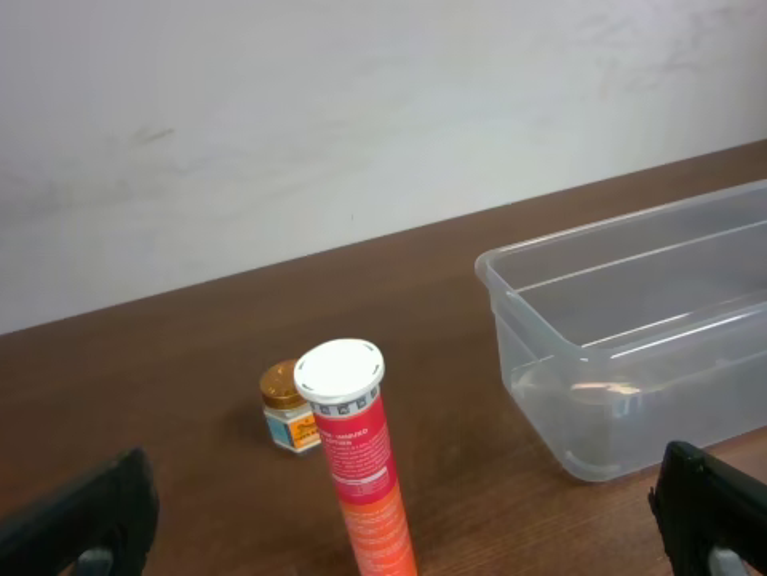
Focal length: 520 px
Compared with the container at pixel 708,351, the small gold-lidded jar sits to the left in the photo.
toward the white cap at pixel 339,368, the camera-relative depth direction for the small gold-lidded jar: closer
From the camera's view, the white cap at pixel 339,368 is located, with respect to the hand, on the left.
